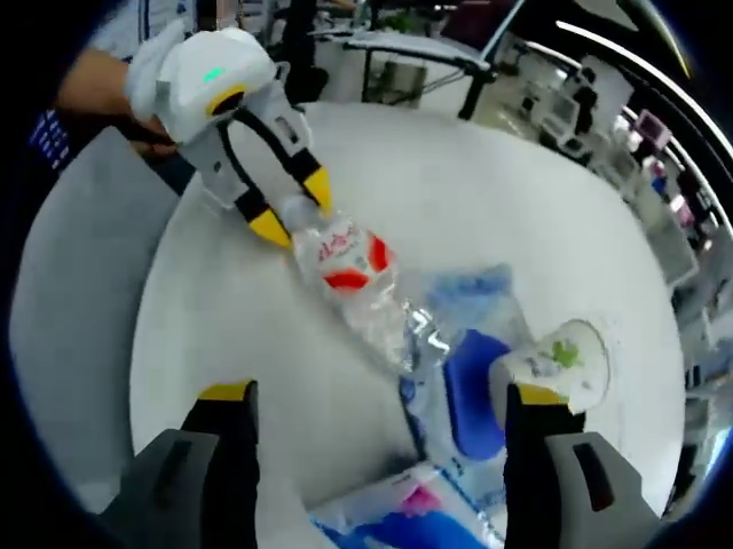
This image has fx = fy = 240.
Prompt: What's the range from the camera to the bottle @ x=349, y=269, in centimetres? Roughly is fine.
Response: I'd estimate 15 cm.

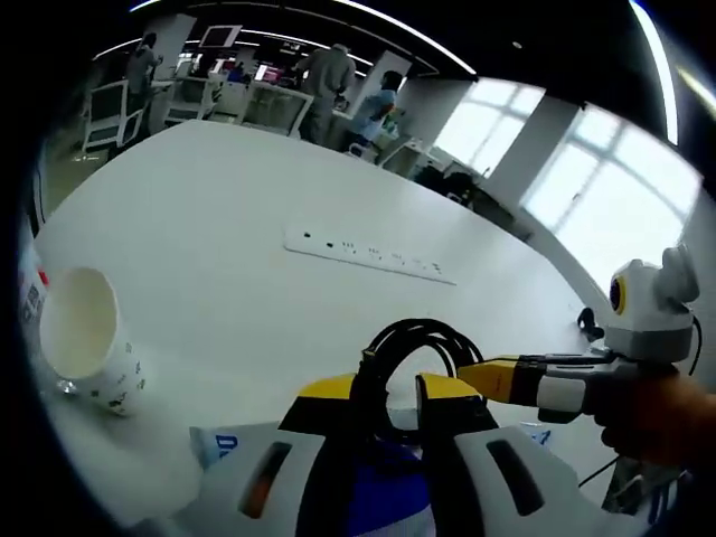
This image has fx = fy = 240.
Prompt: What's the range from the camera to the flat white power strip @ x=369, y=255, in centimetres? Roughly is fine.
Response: I'd estimate 34 cm.

